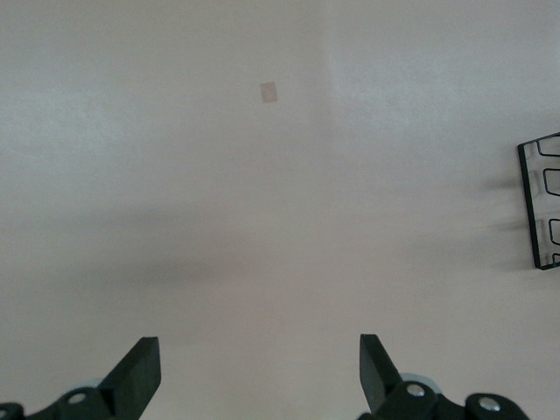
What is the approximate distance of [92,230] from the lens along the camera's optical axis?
1.845ft

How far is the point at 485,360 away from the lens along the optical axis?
0.626m

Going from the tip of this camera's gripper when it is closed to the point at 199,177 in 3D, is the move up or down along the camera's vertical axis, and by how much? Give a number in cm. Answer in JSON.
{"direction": "up", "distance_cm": 12.2}

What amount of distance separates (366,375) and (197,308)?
497 millimetres

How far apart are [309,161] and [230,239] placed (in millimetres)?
184

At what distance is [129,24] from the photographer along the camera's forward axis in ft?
1.661

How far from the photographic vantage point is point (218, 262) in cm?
57.8

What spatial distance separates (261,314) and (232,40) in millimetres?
451

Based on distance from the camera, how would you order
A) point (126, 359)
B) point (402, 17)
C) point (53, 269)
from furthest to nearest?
point (53, 269)
point (402, 17)
point (126, 359)

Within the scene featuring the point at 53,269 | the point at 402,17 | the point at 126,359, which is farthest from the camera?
the point at 53,269

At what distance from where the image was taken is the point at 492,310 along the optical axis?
60.8 cm

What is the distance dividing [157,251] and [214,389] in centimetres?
27.9

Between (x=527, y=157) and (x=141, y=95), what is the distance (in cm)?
63.3

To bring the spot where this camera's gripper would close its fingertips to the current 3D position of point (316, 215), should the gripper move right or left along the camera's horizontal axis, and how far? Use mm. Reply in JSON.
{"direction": "right", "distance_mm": 66}

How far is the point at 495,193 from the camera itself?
0.569 m

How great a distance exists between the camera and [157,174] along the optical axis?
0.549 meters

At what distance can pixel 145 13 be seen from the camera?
504 mm

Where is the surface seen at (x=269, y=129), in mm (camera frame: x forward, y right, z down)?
(540, -20, -134)

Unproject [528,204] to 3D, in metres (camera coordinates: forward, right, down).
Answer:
(0.572, 0.418, -0.016)

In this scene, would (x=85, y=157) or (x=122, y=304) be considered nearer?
(x=85, y=157)

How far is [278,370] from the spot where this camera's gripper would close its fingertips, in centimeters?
50.6

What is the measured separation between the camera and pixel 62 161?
54.1cm

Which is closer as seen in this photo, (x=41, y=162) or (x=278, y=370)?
(x=41, y=162)

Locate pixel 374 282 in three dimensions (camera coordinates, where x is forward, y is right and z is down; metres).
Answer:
(0.592, 0.160, 0.119)

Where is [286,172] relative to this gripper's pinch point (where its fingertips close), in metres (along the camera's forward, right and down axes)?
(0.389, 0.017, -0.129)

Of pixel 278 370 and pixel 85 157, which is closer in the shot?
pixel 85 157

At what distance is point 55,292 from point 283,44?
1.842 feet
